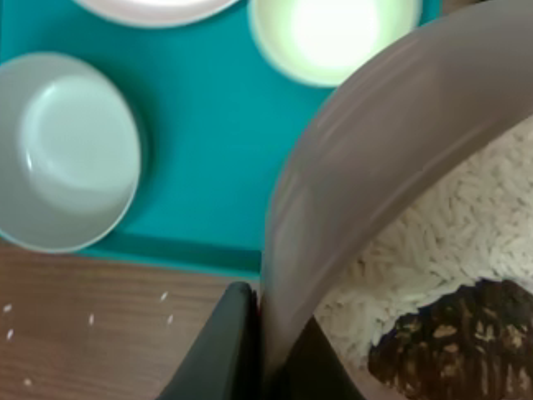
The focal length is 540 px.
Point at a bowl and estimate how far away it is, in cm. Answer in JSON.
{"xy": [46, 134], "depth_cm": 36.5}
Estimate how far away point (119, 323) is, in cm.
37.3
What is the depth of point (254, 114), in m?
0.344
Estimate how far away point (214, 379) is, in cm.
6.3
